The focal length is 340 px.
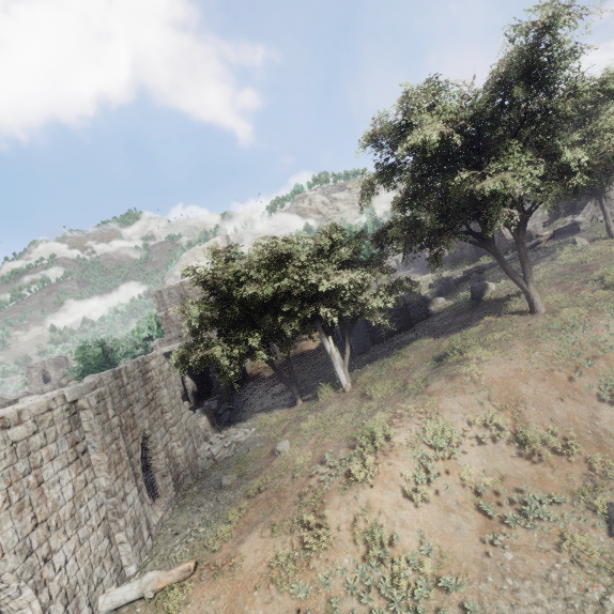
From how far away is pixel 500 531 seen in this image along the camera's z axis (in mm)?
9097

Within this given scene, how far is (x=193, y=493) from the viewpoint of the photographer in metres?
15.2

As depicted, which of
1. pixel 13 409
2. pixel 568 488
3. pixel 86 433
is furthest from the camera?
pixel 86 433

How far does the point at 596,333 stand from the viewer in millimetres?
13124

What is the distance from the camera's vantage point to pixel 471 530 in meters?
9.13

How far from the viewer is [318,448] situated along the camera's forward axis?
13334 millimetres

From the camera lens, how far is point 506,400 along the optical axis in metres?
11.8

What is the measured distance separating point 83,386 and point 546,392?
50.8ft

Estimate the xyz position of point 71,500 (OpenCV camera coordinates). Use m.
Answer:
(-6.52, 5.33, 9.65)

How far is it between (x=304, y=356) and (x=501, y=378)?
2119cm

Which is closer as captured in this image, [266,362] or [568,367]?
[568,367]

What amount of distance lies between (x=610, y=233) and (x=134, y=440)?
95.1ft

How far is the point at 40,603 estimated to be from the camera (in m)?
7.84

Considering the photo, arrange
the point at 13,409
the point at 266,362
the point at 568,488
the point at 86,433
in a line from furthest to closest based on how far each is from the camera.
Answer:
the point at 266,362
the point at 86,433
the point at 568,488
the point at 13,409

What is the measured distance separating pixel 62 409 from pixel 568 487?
14.8 metres

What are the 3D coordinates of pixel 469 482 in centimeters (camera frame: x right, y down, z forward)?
(480, 521, 1030)

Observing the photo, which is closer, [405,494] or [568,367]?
[405,494]

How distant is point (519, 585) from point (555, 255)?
21.9m

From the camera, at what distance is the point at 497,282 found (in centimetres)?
2489

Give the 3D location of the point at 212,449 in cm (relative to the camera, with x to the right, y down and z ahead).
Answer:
(-499, 751, 1829)

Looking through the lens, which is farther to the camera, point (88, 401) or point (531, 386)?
point (531, 386)

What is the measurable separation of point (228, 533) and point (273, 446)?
568 centimetres

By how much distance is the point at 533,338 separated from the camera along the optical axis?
1369 centimetres
